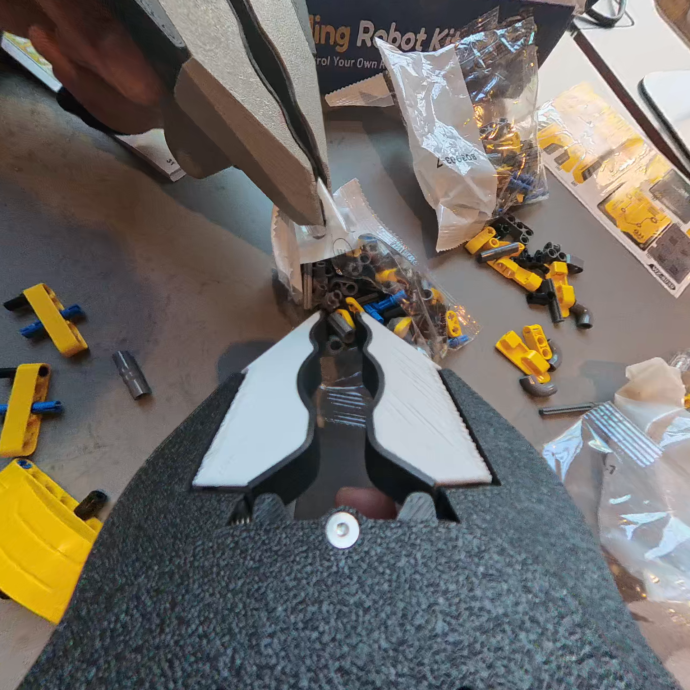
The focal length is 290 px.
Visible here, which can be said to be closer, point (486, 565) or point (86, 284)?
point (486, 565)

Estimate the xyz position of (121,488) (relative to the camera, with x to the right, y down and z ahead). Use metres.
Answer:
(-0.098, 0.063, 0.127)

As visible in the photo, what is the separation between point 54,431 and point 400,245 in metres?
0.18

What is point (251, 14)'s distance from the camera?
96mm

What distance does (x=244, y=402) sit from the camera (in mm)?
84

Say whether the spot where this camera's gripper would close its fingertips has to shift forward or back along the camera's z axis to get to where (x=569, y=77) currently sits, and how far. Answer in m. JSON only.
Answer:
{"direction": "forward", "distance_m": 0.127}

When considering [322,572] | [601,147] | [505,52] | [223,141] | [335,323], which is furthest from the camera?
[601,147]

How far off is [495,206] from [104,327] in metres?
0.24

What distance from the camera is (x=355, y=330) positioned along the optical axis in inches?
5.29

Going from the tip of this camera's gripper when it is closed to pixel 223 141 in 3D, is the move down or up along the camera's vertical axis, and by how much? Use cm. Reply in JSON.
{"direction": "up", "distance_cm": 5.4}

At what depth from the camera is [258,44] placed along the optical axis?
10.1 cm

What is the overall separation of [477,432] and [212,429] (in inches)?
2.71

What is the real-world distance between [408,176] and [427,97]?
0.146 ft

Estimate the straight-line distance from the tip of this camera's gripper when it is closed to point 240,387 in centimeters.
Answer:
7.6

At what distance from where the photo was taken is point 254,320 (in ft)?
0.52

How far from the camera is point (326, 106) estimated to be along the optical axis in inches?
8.42

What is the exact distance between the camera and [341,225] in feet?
0.39

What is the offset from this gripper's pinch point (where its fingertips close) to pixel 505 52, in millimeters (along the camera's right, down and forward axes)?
(93, -155, 14)

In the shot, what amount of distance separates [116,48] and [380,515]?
20.8cm

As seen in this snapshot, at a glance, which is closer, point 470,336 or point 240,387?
point 240,387

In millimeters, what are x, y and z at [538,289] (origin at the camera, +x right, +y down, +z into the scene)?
(132, -38, 198)

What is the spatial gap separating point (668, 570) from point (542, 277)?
0.16 m

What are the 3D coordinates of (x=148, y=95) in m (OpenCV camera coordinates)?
(-0.070, -0.090, 0.104)

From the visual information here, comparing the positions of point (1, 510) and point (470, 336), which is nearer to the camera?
point (1, 510)

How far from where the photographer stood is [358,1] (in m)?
0.17

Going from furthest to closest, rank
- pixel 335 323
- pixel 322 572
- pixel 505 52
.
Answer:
1. pixel 505 52
2. pixel 335 323
3. pixel 322 572

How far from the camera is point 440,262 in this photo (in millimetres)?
193
